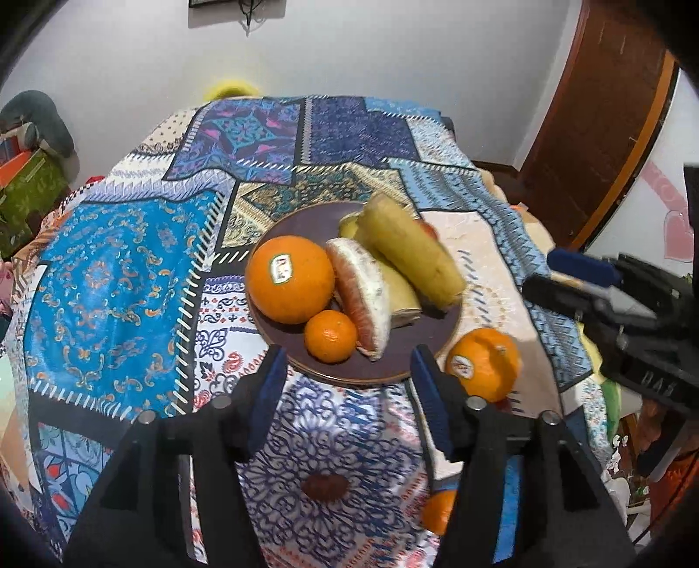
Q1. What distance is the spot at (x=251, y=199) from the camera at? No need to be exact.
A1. 12 inches

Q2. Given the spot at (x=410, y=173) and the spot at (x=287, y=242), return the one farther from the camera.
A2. The spot at (x=410, y=173)

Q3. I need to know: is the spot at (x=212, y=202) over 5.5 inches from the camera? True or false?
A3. True

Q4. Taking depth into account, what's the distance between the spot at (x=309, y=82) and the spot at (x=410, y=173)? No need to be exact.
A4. 39 inches

